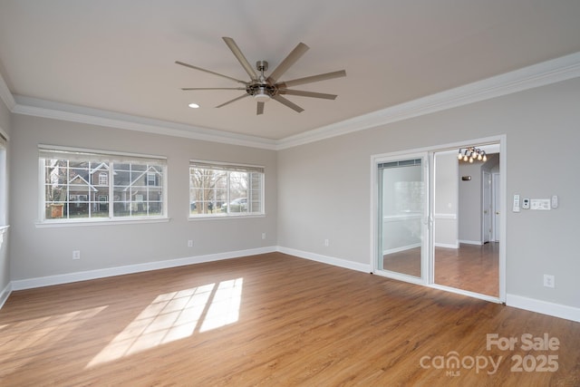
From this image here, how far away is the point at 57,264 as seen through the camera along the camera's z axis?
13.9 ft

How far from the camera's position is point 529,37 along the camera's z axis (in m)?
2.50

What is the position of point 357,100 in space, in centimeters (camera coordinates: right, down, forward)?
(97, -134, 404)

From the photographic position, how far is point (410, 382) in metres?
2.00

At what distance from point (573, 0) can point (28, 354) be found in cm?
503

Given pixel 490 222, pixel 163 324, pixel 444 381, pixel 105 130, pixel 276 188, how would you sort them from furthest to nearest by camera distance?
pixel 490 222
pixel 276 188
pixel 105 130
pixel 163 324
pixel 444 381

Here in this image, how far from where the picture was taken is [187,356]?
2318 millimetres

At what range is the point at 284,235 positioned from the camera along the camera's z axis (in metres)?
6.66

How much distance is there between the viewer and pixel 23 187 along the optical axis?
13.2ft

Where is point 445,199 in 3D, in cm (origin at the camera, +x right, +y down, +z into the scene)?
(405, 17, 736)

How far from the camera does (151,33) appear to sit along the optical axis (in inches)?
95.9

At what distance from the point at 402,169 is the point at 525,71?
6.11 ft

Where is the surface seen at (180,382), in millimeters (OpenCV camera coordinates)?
(-772, 1333, 1996)

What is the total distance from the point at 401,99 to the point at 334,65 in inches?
58.6

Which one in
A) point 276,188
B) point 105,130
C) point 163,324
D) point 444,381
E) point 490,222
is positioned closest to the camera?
point 444,381

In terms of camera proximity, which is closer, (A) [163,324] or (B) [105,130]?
(A) [163,324]

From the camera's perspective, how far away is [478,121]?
357 centimetres

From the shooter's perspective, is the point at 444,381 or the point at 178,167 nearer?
the point at 444,381

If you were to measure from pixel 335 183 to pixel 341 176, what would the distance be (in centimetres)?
19

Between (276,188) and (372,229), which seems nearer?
(372,229)

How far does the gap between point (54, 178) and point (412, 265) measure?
5.64 m

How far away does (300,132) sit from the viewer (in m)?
5.93

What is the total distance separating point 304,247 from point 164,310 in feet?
11.0
